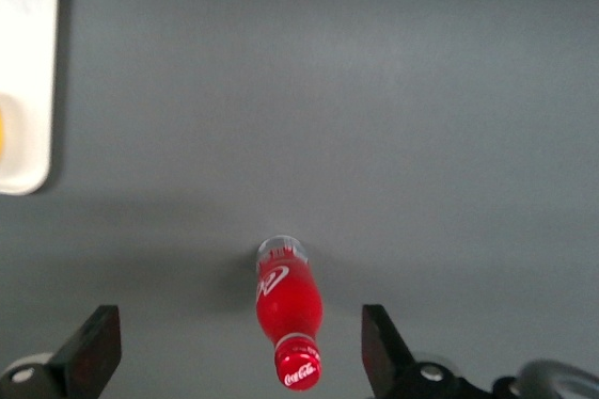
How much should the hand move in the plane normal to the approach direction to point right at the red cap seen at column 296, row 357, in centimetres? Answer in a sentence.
The alignment correction needed for the red cap seen at column 296, row 357 in the gripper's frame is 3 cm to the right and 6 cm down.
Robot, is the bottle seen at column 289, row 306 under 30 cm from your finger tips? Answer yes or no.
Yes
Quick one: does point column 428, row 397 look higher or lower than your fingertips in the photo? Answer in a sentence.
In the photo, point column 428, row 397 appears lower than the fingertips.
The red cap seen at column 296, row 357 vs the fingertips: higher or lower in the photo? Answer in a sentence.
In the photo, the red cap seen at column 296, row 357 appears lower than the fingertips.
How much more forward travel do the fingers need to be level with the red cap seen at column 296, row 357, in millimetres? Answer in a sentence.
The remaining forward travel before the fingers are even with the red cap seen at column 296, row 357 is 75 mm.
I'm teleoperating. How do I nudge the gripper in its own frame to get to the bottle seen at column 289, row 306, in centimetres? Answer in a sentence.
In the end effector's own frame, reaching the bottle seen at column 289, row 306 takes a move of 3 cm to the right, 6 cm down and 12 cm forward.
